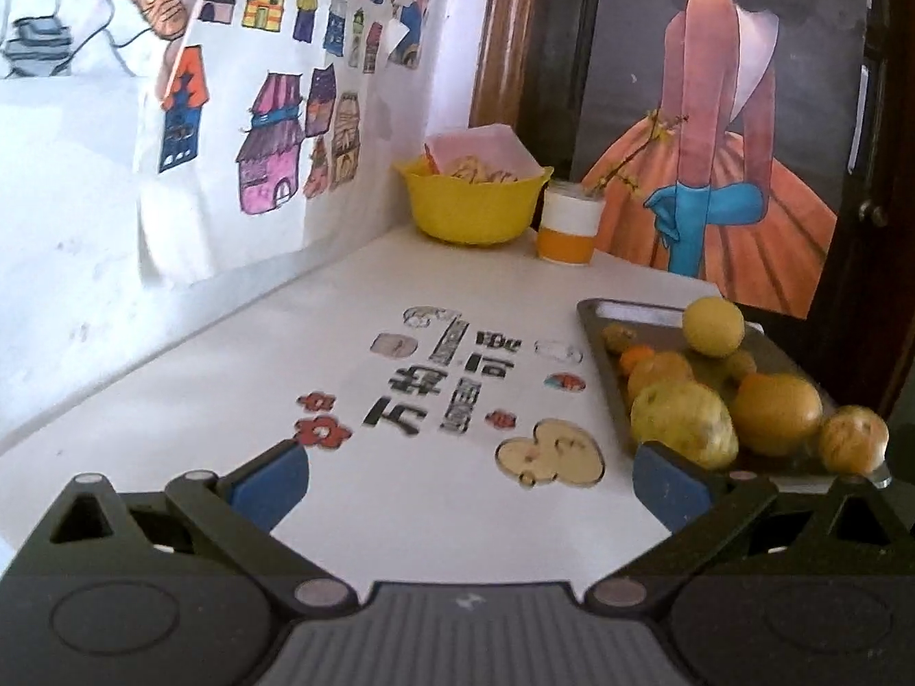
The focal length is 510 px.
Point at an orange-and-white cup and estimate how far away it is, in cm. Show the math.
Location: (570, 230)
Edges: (540, 218), (598, 228)
Size in the image = sqrt((598 - 540)^2 + (228 - 218)^2) = 59 px
True size ≈ 7.7 cm
Depth = focal length * true size / size in the image = 510 * 7.7 / 59 = 66.6 cm
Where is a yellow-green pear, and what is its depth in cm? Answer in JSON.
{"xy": [683, 422], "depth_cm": 23.8}
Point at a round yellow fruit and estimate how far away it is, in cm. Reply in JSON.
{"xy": [714, 326], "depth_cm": 41.3}
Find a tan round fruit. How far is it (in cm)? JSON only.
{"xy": [854, 440], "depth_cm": 23.9}
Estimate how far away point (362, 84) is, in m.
0.50
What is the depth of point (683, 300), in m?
0.60
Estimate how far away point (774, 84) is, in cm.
80.6
